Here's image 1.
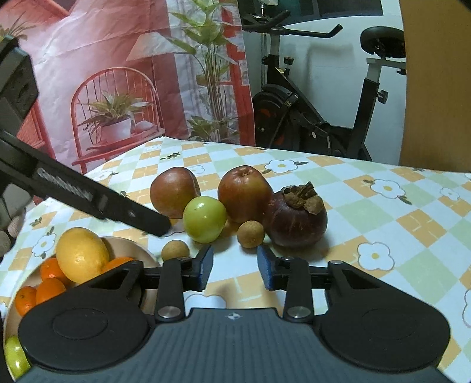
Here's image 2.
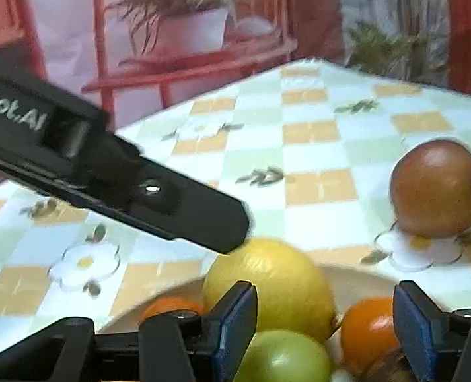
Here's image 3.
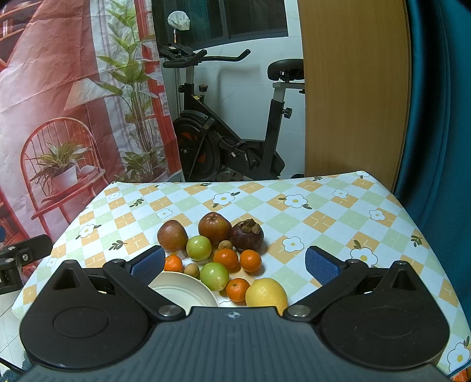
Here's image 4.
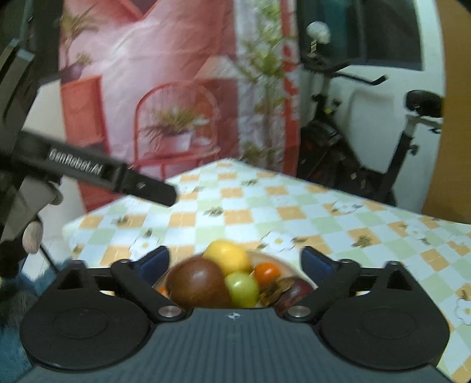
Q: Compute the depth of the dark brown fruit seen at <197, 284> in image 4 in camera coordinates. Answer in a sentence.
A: From where the picture was taken, the dark brown fruit seen at <197, 284> in image 4 is about 150 mm away.
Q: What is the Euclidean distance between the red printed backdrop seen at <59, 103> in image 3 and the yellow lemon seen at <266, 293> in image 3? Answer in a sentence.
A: The yellow lemon seen at <266, 293> in image 3 lies at a distance from the red printed backdrop seen at <59, 103> in image 3 of about 1006 mm.
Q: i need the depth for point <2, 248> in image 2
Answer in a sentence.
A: The estimated depth of point <2, 248> in image 2 from the camera is 362 mm.
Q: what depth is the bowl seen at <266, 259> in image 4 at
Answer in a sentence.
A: Judging by eye, the bowl seen at <266, 259> in image 4 is 278 mm from the camera.
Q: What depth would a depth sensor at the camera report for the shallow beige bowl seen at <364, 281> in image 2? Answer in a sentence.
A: In camera coordinates, the shallow beige bowl seen at <364, 281> in image 2 has a depth of 231 mm.
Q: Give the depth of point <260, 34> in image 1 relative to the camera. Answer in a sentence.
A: Along the camera's viewing axis, point <260, 34> in image 1 is 1212 mm out.
